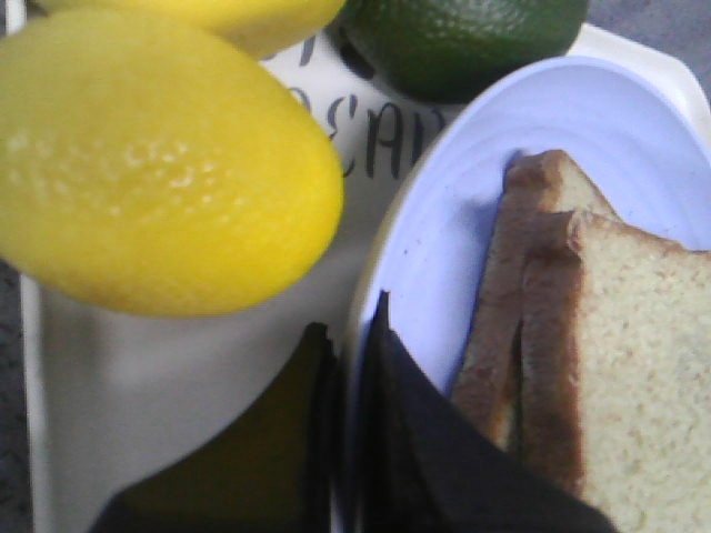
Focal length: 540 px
Point (341,166) is it farther from camera than point (652,162)? Reply YES or NO.
NO
What's the z-distance of point (690,385) from the camera? In centimeters, please.
approx. 16.9cm
Compute the depth of point (290,273) in camera coordinates. In centimeters, please.
approx. 10.2cm
Estimate the distance from the camera to point (140,109). In centimeters, please.
approx. 8.0cm
I need the actual distance from point (439,267) to point (652,162), not the on-screen one. In centimeters, please.
approx. 10.6cm
Compute the norm of the vector from point (140,109) to point (341,166). In centimeters, please.
approx. 10.6cm
Estimate the camera's range to point (547,67). In centimeters, please.
approx. 16.1cm
